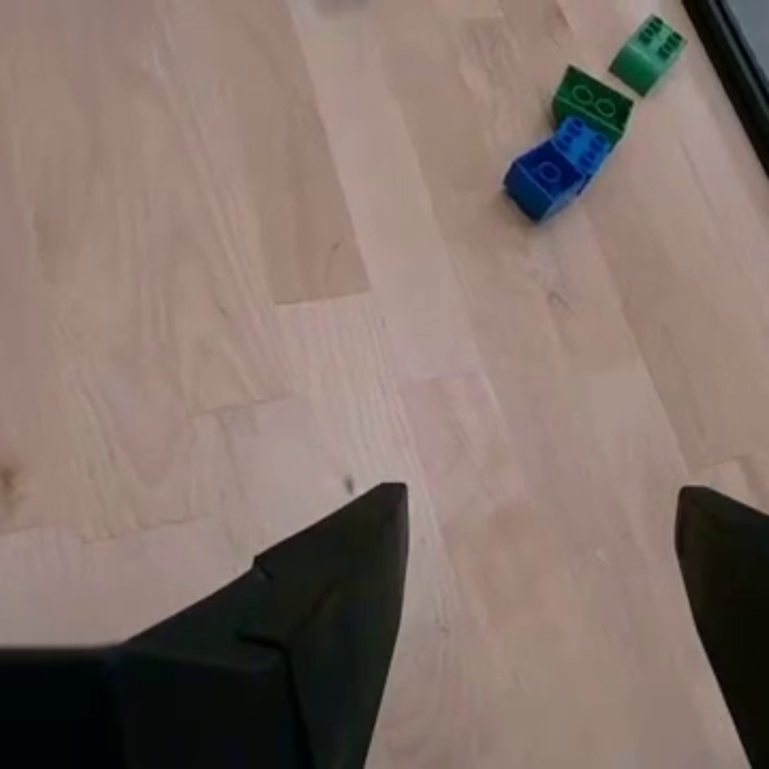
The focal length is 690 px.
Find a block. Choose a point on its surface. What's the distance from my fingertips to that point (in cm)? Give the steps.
Where the fingertips would meet: at (554, 508), depth ≈ 10.9 cm
Block: at (541, 182), depth ≈ 38.5 cm
Forward = object depth - fingertip depth = 38.5 - 10.9 = 27.6 cm
Right of the fingertips ≈ 2.0 cm
Down from the fingertips ≈ -13.4 cm
Total distance = √(forward² + right² + down²) = √(27.6² + 2.0² + (-13.4)²) = 30.7 cm
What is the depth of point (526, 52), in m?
0.445
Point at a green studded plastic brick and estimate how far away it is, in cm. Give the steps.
Location: (590, 99)
Edge pixels: (559, 92), (625, 126)
Size in pixels = √((625 - 559)² + (126 - 92)²) = 74 px
True size ≈ 4.6 cm
Depth = focal length · true size / size in pixels = 690 · 4.6 / 74 = 42.9 cm
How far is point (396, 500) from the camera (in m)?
0.095
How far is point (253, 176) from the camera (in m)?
0.346
